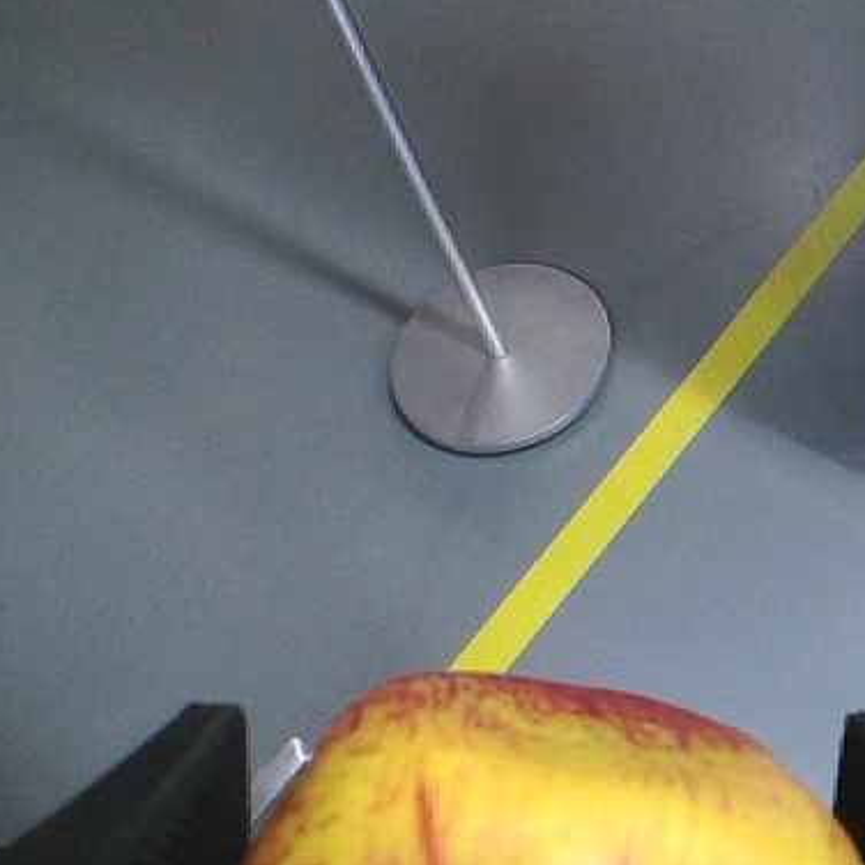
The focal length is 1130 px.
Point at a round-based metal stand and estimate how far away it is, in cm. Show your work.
Pixel: (472, 403)
Endpoints: (392, 358), (606, 358)
Size in pixels = 606 - 392 = 214 px
Real size ≈ 28.6 cm
Distance from the camera = focal length × real size / size in pixels = 1130 × 28.6 / 214 = 151.0 cm
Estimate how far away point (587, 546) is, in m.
1.342
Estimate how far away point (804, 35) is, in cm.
163.1
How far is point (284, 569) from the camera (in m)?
1.427
